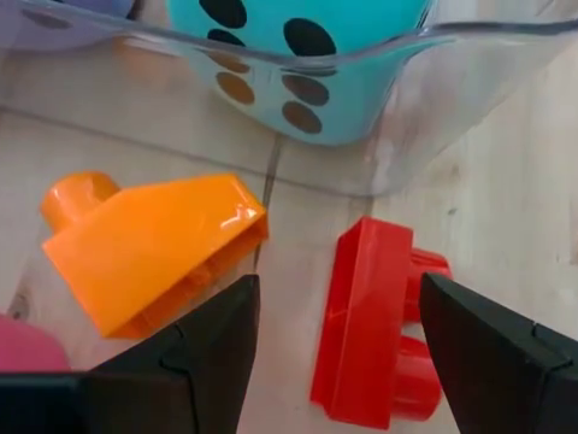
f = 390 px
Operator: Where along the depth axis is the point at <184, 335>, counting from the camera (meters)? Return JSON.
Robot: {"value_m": 0.07}
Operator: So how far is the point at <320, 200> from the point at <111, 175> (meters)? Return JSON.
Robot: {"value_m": 0.09}
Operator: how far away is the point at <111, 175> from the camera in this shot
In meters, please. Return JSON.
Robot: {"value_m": 0.17}
